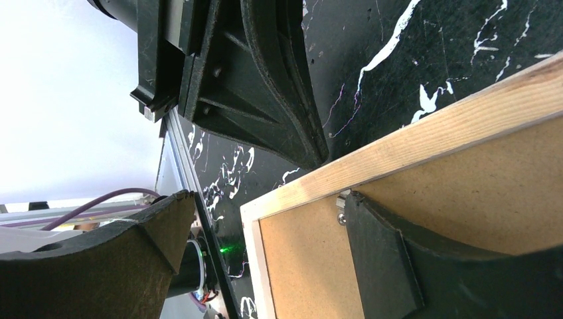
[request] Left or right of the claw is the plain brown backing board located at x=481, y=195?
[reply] right
